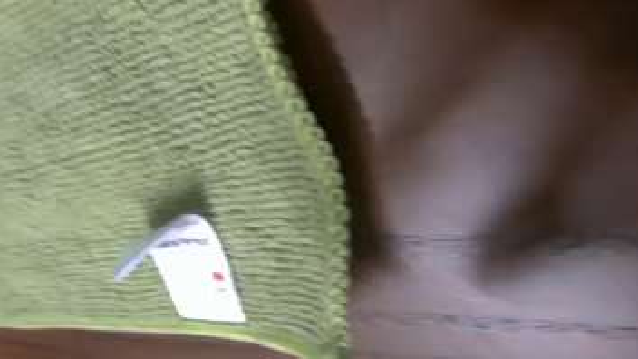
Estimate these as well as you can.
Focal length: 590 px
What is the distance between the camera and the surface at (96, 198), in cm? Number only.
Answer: 13.9
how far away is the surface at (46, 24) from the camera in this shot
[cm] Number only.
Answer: 12.0
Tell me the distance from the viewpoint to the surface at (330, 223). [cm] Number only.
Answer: 11.0
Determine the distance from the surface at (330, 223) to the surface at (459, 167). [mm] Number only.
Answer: 26
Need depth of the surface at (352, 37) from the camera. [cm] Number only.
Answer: 9.4
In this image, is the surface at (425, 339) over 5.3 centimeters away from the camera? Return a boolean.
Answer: True
